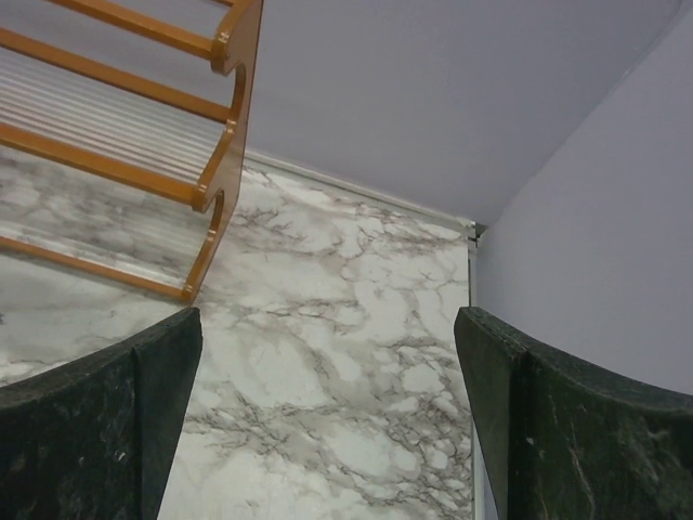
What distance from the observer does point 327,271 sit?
0.60 metres

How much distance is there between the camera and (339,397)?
1.683 feet

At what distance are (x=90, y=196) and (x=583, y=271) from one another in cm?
62.5

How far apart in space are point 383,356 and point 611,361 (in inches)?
10.12

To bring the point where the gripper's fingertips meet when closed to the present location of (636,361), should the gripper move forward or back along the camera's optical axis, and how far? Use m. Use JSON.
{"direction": "forward", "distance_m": 0.243}

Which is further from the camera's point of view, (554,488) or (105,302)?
(105,302)

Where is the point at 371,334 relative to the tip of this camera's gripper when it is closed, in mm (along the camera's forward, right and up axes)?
(421, 38, -78)

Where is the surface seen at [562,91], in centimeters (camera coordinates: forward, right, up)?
(54.1, 27.4, 21.8)

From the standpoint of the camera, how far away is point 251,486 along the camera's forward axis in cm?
43.8

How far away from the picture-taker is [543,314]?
54.1cm

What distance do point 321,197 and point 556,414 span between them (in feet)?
2.01

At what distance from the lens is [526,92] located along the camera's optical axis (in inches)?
21.61

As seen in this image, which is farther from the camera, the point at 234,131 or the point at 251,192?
the point at 251,192

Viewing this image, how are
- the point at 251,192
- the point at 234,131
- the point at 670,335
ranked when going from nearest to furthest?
the point at 670,335
the point at 234,131
the point at 251,192

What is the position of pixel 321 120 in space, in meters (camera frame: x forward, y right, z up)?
(0.628, -0.041, 0.208)

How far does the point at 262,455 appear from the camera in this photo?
0.46m

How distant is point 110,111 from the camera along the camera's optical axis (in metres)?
0.49

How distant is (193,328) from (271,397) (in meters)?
0.38

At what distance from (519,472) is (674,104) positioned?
490mm

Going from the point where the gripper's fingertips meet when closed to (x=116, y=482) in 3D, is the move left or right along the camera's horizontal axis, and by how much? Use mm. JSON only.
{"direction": "left", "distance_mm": 44}

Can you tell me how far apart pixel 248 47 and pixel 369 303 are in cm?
35.1

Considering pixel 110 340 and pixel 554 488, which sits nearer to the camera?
pixel 554 488

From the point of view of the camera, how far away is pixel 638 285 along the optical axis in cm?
41.4

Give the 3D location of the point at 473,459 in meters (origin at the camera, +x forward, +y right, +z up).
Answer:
(0.520, 0.154, -0.243)

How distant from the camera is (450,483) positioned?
49.7 centimetres

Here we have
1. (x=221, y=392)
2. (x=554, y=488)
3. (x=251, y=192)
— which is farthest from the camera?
(x=251, y=192)

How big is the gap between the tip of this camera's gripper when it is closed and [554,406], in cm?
8.3
